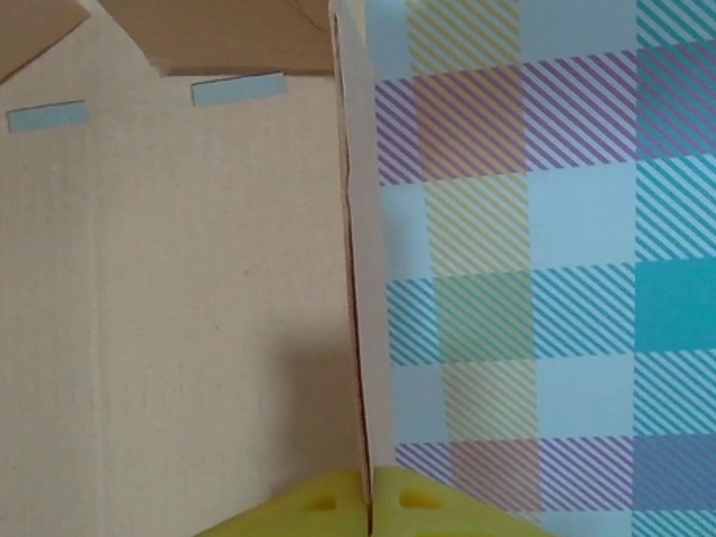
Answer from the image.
### How far is point (x=474, y=297) from me, looking through this camera? No need to be exact.
0.57 m.

### Camera distance of point (x=457, y=436)? No need to be exact.
0.62 m.

### point (x=420, y=387) or point (x=674, y=222) nearer to camera
Point (x=674, y=222).

### Depth of point (x=553, y=205) from the viewer? No need to be exact.
0.53 m.

### If you stretched a string from point (x=674, y=222) straight to point (x=553, y=205), how long would it be? No need to be exact.
0.10 m.

### What's the camera's distance to point (x=613, y=404)? No need to be exact.
0.59 m.

